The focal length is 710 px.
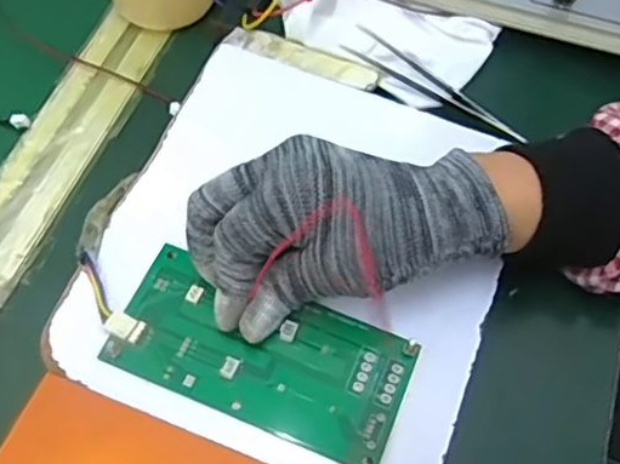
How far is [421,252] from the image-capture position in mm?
303

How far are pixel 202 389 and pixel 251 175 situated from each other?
10.0cm

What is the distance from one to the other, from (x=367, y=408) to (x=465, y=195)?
105mm

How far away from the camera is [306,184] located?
0.288 metres

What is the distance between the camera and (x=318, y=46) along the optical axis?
43.8cm

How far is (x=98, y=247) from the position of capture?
0.350m

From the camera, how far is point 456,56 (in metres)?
0.431

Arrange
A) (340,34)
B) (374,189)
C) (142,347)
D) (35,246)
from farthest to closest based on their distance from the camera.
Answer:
(340,34)
(35,246)
(142,347)
(374,189)

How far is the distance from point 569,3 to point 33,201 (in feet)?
1.068

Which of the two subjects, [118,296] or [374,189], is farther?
[118,296]

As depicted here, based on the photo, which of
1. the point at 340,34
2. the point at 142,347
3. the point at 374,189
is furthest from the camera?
the point at 340,34

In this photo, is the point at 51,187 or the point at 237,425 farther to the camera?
the point at 51,187

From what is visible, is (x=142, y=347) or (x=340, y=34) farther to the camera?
(x=340, y=34)

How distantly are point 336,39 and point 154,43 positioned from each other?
0.367 ft

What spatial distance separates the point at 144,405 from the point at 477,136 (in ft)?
0.744

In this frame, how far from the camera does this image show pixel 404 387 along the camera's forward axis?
32.6cm

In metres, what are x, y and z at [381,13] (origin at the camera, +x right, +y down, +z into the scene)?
(0.044, -0.134, 0.438)

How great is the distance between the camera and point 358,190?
29.3cm

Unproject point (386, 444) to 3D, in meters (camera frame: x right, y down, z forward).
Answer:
(0.034, 0.094, 0.314)

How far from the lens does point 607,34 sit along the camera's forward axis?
424mm

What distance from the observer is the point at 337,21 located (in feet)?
1.435

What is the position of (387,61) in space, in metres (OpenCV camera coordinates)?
(0.047, -0.102, 0.428)

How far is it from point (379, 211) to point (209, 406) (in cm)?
11.6
